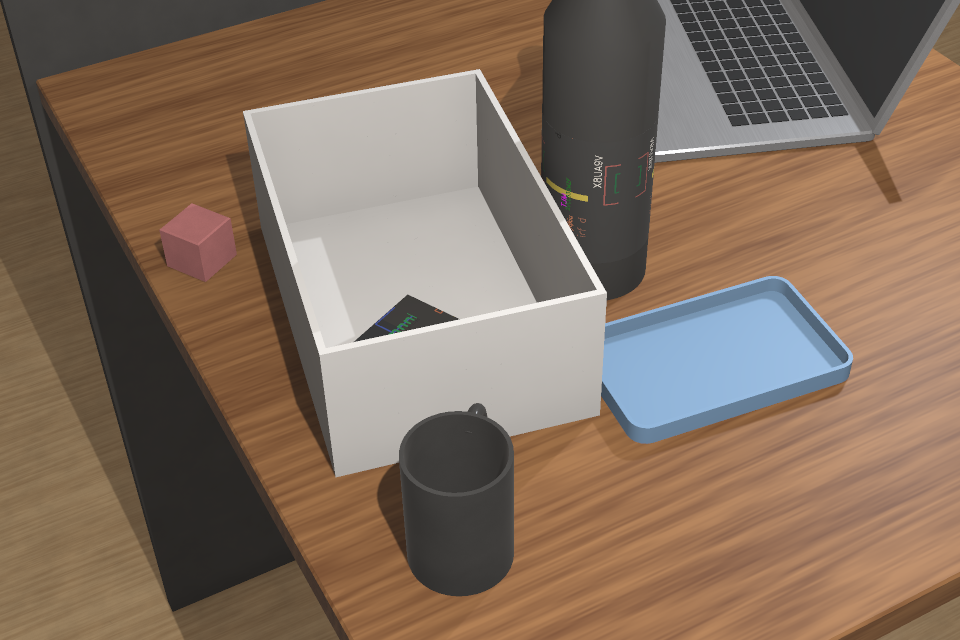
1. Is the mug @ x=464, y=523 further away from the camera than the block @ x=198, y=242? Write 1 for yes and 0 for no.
0
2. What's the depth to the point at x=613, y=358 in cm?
From the lens, the point at x=613, y=358 is about 106.4 centimeters away.
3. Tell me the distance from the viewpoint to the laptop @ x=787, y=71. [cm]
The camera's distance to the laptop @ x=787, y=71 comes out to 134.4 centimeters.
